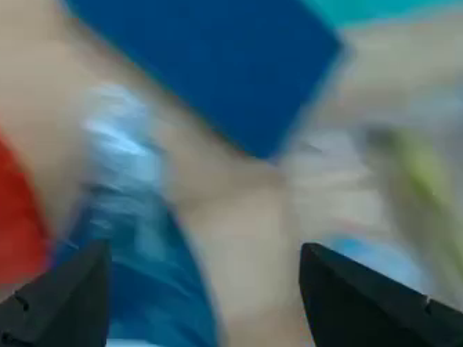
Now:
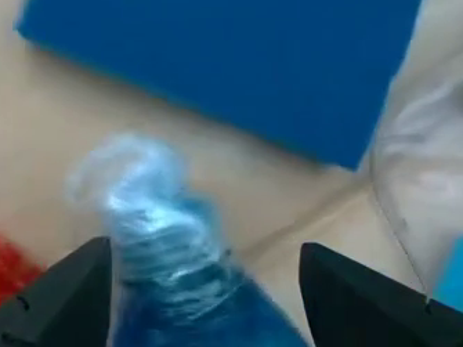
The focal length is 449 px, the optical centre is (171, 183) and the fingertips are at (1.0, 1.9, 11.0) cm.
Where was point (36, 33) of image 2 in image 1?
[75, 2]
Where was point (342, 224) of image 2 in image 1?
[253, 206]
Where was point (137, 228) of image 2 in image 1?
[108, 148]
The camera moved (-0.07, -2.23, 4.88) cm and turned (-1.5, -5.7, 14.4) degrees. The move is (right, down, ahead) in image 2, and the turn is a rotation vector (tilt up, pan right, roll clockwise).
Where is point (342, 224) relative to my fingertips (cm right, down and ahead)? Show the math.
In image 1: (253, 206)
Lens distortion: small
Without the rotation = (253, 206) rotated by (1.5, 5.7, -14.4) degrees = (301, 167)
Disparity in y = 167 - 224 = -57 px
Pixels from centre = 167 - 183 = -16 px
Depth = (focal length * move down - pixels from centre * move ahead) / disparity = (449 * (-2.23) - (-16) * 4.88) / (-57) = (-1001.27 - (-78.08)) / (-57) = -923.19 / (-57) = 16.2 cm
Right of the camera = (x - centre x) * depth / focal length = (342 - 171) * 16.2 / 449 = 6.2 cm
Down from the camera = (y - centre y) * depth / focal length = (224 - 183) * 16.2 / 449 = 1.5 cm
From the fingertips = (right, down, depth) - fingertips = (6.2, 1.5, 16.2) - (1.0, 1.9, 11.0) = (5.2, -0.4, 5.2) cm
Would the fingertips close on that exact spot? no
